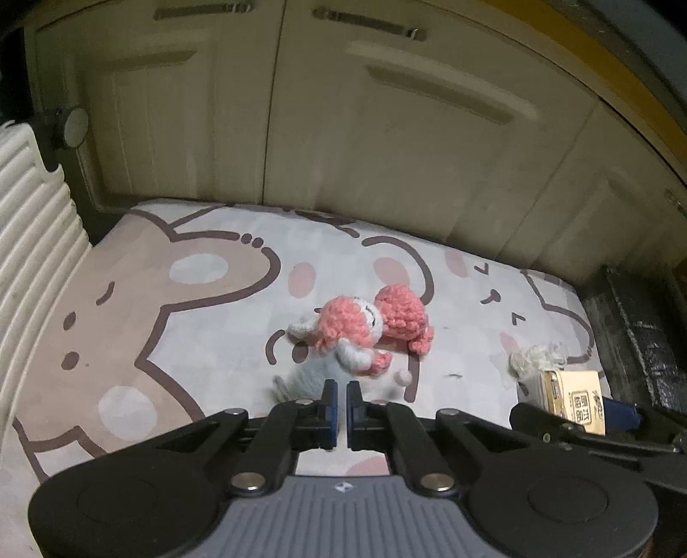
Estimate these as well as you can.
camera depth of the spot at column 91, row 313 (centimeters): 26.3
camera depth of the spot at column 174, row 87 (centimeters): 25.4
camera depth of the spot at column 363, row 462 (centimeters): 24.1
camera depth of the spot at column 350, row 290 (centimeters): 34.3
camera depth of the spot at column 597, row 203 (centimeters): 33.3
